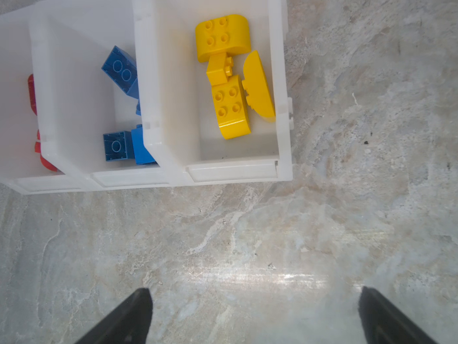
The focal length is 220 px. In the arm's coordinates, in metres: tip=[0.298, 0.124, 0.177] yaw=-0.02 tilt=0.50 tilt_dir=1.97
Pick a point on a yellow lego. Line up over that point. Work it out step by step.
Yellow lego: pixel (255, 84)
Spot straight below the gripper: (286, 219)
Offset right in the image ≈ -0.028 m
Offset up in the image ≈ 0.132 m
Image right, in the arm's axes = (cos(yaw), sin(yaw)) = (cos(-0.02), sin(-0.02)) = (1.000, -0.020)
Image up, in the arm's axes = (-sin(yaw), cos(yaw)) = (0.020, 1.000)
Move = offset right × image right + offset up × image up = -0.028 × (1.000, -0.020) + 0.132 × (0.020, 1.000) = (-0.025, 0.133) m
New position = tip + move = (0.298, 0.124) + (-0.025, 0.133) = (0.273, 0.257) m
Distance to move = √((-0.025)² + 0.133²) = 0.135 m
Lined up before the move (within 0.02 m)? 0.135 ≥ 0.02, so no
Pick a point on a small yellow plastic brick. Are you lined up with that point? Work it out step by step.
Small yellow plastic brick: pixel (223, 34)
Spot straight below the gripper: (286, 219)
Offset right in the image ≈ -0.064 m
Offset up in the image ≈ 0.187 m
Image right, in the arm's axes = (cos(yaw), sin(yaw)) = (cos(-0.02), sin(-0.02)) = (1.000, -0.020)
Image up, in the arm's axes = (-sin(yaw), cos(yaw)) = (0.020, 1.000)
Move = offset right × image right + offset up × image up = -0.064 × (1.000, -0.020) + 0.187 × (0.020, 1.000) = (-0.060, 0.188) m
New position = tip + move = (0.298, 0.124) + (-0.060, 0.188) = (0.238, 0.312) m
Distance to move = √((-0.060)² + 0.188²) = 0.197 m
Lined up (within 0.02 m)? 0.197 ≥ 0.02, so no
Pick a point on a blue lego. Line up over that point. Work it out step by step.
Blue lego: pixel (117, 141)
Spot straight below the gripper: (286, 219)
Offset right in the image ≈ -0.202 m
Offset up in the image ≈ 0.086 m
Image right, in the arm's axes = (cos(yaw), sin(yaw)) = (cos(-0.02), sin(-0.02)) = (1.000, -0.020)
Image up, in the arm's axes = (-sin(yaw), cos(yaw)) = (0.020, 1.000)
Move = offset right × image right + offset up × image up = -0.202 × (1.000, -0.020) + 0.086 × (0.020, 1.000) = (-0.200, 0.090) m
New position = tip + move = (0.298, 0.124) + (-0.200, 0.090) = (0.098, 0.214) m
Distance to move = √((-0.200)² + 0.090²) = 0.219 m
Lined up before the move (within 0.02 m)? 0.219 ≥ 0.02, so no
